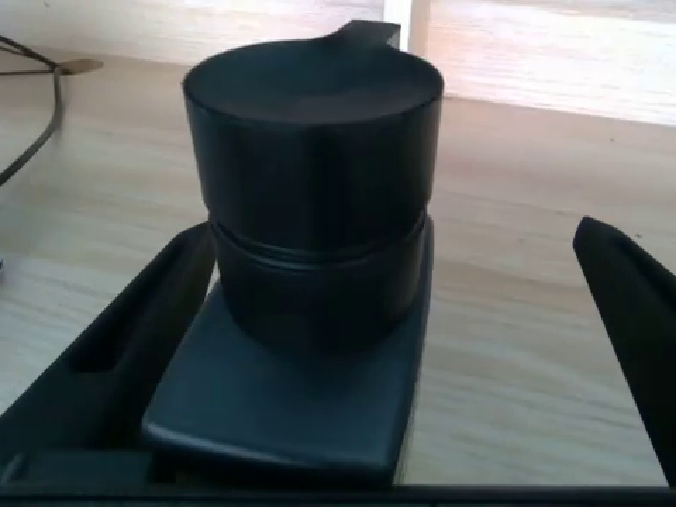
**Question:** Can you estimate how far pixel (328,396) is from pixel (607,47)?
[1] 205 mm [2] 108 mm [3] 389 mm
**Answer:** [3]

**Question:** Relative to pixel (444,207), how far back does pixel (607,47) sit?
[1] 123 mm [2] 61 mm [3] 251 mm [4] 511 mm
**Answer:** [2]

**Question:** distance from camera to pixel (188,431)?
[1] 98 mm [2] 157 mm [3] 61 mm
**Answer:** [3]

